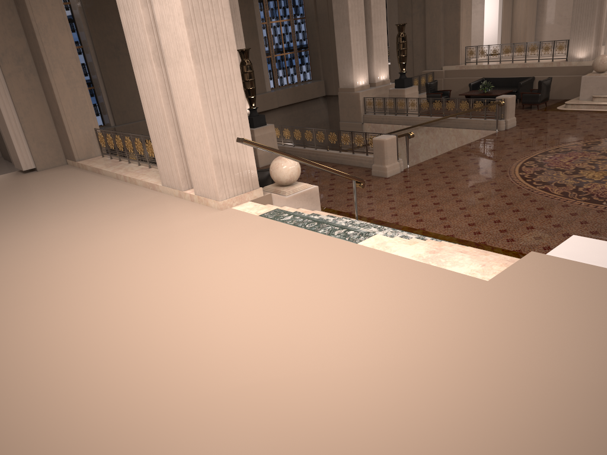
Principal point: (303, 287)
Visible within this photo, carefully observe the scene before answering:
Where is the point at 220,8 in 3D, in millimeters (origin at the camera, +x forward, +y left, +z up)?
(6540, 1043, 3494)

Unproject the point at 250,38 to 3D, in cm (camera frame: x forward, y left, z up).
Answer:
(2155, 219, 1026)

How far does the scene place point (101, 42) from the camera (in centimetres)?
1786

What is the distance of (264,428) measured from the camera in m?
3.23

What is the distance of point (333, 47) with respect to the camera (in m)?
23.4

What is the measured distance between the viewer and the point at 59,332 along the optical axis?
469cm

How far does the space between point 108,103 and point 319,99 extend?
1042 centimetres

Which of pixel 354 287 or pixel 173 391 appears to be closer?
pixel 173 391

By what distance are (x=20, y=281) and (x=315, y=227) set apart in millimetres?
3422

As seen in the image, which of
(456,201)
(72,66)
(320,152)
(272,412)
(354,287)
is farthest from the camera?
(320,152)

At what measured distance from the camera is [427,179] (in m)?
10.7

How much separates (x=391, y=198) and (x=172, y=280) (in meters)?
5.69

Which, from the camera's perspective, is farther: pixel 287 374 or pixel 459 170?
pixel 459 170

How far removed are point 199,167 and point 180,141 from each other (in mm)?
727

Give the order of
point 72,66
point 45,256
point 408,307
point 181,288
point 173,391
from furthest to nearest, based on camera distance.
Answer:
point 72,66 > point 45,256 > point 181,288 > point 408,307 > point 173,391

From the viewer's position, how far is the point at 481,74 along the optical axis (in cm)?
1849

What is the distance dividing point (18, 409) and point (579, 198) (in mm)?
8669

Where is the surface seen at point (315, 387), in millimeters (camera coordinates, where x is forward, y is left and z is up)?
(3533, -78, -675)

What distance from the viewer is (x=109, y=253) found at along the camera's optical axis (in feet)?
20.8

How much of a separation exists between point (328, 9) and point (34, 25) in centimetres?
1582

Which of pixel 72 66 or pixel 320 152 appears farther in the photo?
pixel 320 152

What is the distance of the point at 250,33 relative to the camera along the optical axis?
21.5 m

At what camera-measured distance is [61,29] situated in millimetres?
10487
